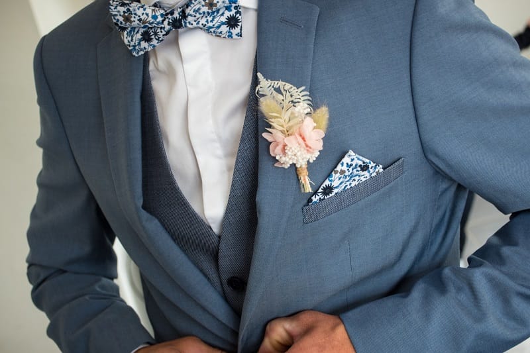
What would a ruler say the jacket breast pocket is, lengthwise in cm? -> approx. 11.2cm
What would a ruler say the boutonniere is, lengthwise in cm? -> approx. 12.4cm
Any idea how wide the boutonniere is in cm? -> approx. 6.4cm
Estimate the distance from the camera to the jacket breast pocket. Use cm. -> approx. 79.7cm
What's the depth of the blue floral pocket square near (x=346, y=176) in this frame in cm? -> approx. 78.5cm
